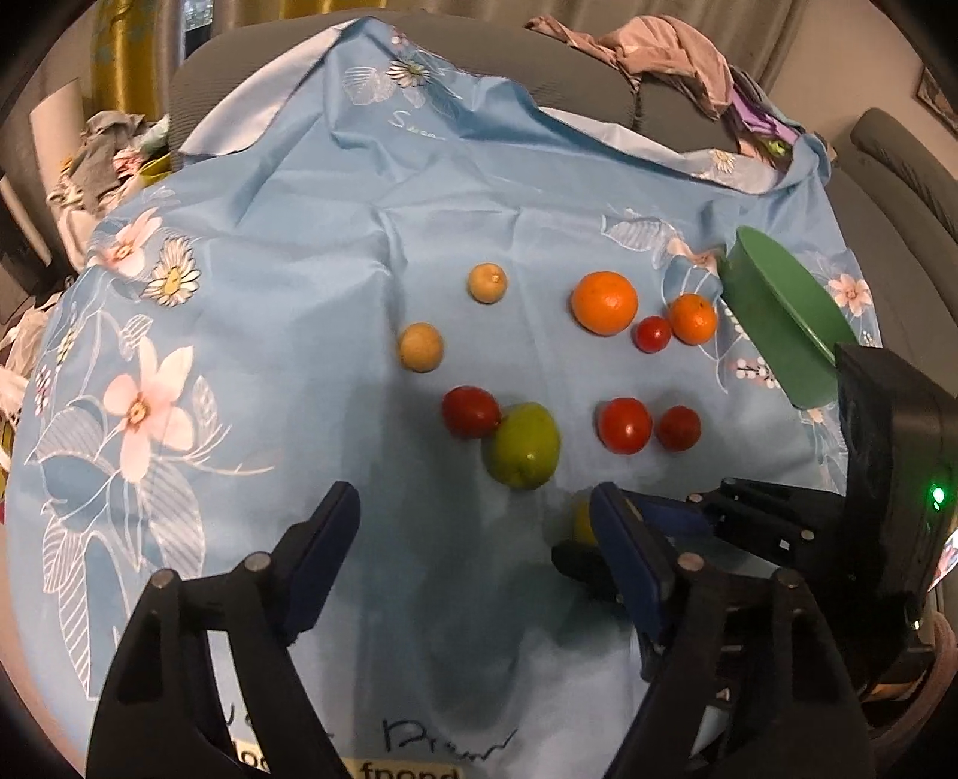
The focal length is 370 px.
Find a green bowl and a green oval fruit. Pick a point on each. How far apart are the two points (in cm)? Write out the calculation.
Green bowl: at (790, 317), depth ≈ 20.3 cm
Green oval fruit: at (520, 455), depth ≈ 15.7 cm
Difference in the image plane ≈ 23.7 cm
Depth difference = 20.3 − 15.7 = 4.6 cm
Distance = √(difference in the image plane² + depth difference²) = √(23.7² + 4.6²) = 24.1 cm
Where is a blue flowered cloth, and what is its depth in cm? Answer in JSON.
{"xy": [217, 371], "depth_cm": 16.9}
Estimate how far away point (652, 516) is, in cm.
15.3
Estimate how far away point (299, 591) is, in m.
0.067
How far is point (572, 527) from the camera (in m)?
0.169
